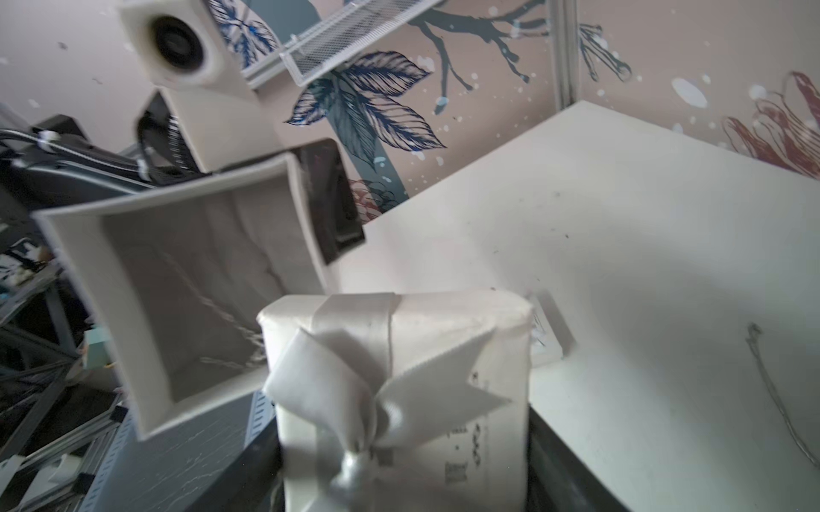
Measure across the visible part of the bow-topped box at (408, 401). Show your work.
True size ≈ 6.8 cm
Edge pixels: (273, 401), (527, 401)
Size in pixels = 527 - 273 = 254 px
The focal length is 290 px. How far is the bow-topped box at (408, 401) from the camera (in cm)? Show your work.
Depth = focal length * true size / size in pixels = 290 * 6.8 / 254 = 7.8 cm
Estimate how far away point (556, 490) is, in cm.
7.1
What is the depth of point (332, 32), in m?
0.519
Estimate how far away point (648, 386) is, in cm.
29.5
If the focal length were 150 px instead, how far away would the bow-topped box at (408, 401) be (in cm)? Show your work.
Depth = focal length * true size / size in pixels = 150 * 6.8 / 254 = 4.0 cm
